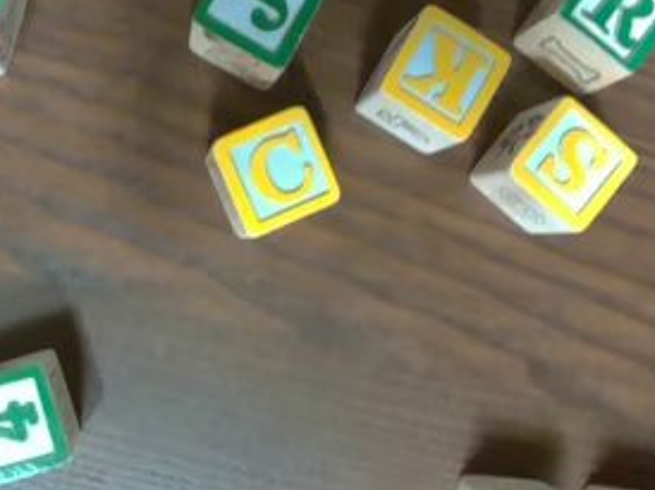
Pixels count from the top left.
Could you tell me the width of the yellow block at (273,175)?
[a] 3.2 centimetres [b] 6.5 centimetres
a
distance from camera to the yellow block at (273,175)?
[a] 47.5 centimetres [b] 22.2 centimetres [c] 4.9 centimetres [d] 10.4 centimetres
b
